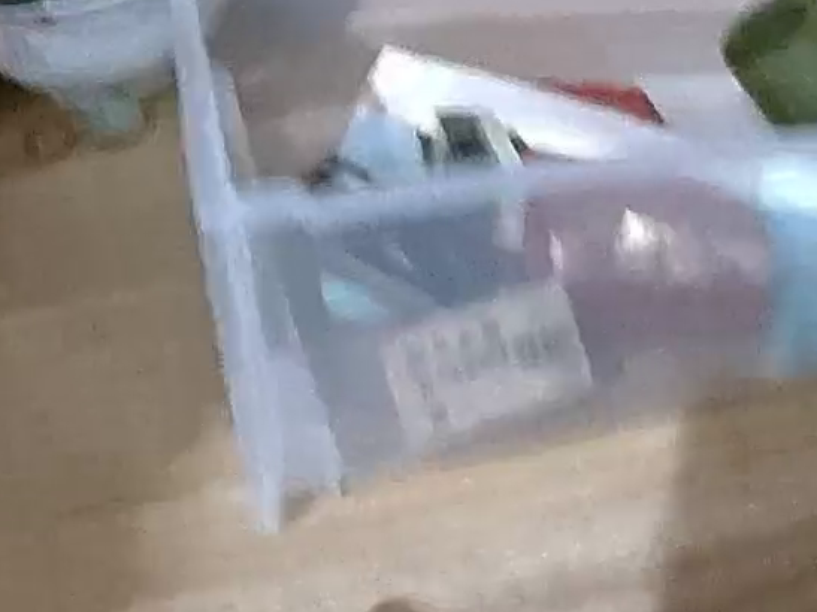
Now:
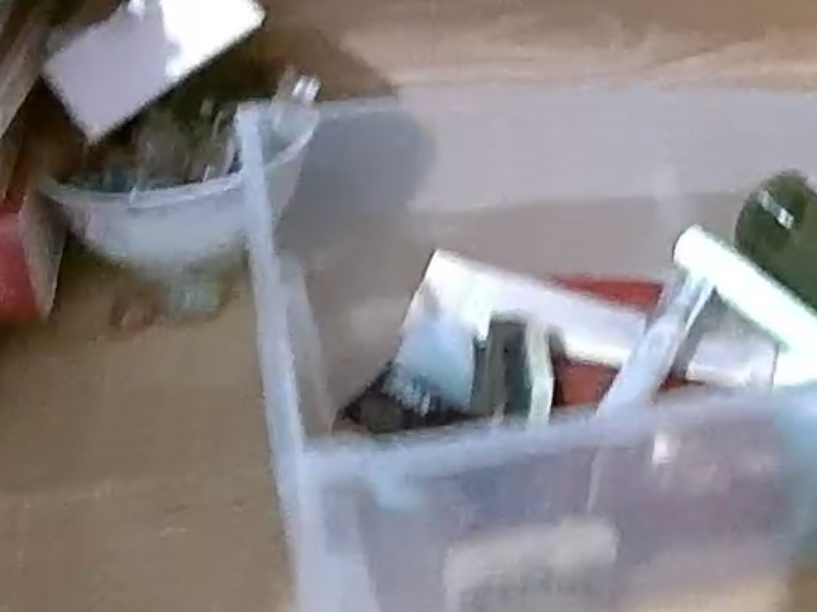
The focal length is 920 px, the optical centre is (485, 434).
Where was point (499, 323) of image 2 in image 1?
[450, 118]
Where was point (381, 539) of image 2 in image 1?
[329, 320]
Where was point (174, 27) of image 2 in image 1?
out of view
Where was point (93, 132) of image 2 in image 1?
out of view
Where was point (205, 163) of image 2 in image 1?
out of view
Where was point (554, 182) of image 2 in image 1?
out of view
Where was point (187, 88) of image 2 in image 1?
out of view
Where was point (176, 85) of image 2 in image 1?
out of view
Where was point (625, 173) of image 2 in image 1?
out of view
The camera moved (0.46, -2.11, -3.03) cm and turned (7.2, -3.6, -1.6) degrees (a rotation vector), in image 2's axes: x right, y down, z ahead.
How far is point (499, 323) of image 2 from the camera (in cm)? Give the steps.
In image 1: (450, 118)
Lens distortion: too large to triangulate
Estimated depth: about 27.3 cm
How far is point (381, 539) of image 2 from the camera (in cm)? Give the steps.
In image 1: (329, 320)
Lens distortion: small
Corrected for the turn = (329, 320) rotated by (-7.2, 3.6, 1.6) degrees = (391, 433)
Shift in y = 433 - 539 = -106 px
Pixels from centre = 433 - 434 = -1 px
Depth = (focal length * move down - pixels from centre * move ahead) / shift = (920 * (-2.11) - (-1) * (-3.03)) / (-106) = (-1941.2 - 3.03) / (-106) = -1944.23 / (-106) = 18.3 cm
